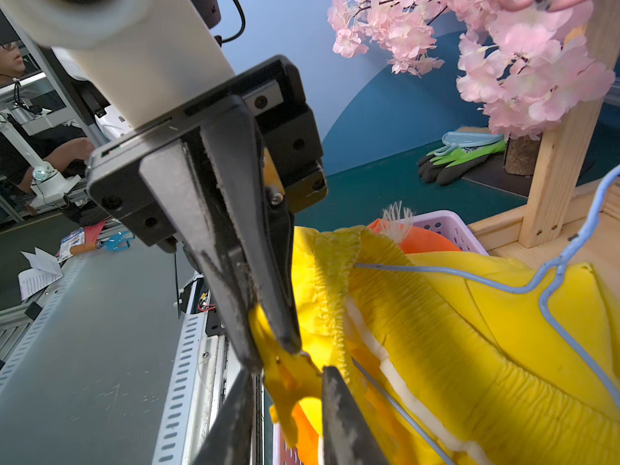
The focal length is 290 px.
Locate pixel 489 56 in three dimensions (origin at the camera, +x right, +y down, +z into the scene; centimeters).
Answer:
(17.1, -15.9, 29.2)

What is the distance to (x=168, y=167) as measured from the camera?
0.333 feet

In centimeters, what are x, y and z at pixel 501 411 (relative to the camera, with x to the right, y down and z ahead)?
(10.6, 9.3, 17.6)

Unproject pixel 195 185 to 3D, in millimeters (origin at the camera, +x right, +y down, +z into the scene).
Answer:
(-41, -16, 98)

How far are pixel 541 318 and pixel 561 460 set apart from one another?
0.067 metres

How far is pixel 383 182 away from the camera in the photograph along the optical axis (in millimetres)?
681

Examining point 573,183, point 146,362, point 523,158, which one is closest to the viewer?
point 573,183

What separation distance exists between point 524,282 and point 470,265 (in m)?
0.034

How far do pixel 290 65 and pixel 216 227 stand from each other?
7.5 cm

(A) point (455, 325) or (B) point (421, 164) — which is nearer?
(A) point (455, 325)

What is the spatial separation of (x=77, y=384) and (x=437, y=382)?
557 millimetres

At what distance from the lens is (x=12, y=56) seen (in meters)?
0.650

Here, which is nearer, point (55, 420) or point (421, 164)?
point (55, 420)

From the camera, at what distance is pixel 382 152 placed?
77.5cm

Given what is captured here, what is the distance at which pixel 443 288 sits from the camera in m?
0.222

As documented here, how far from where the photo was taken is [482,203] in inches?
21.68

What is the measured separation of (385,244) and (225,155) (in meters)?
0.169

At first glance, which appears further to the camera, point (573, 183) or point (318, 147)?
point (573, 183)

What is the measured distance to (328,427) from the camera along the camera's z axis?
3.11 inches

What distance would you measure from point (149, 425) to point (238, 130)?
17.49 inches

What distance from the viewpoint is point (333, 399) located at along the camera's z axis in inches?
3.28

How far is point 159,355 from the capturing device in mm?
460

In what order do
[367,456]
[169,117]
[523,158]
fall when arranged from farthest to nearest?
[523,158], [169,117], [367,456]
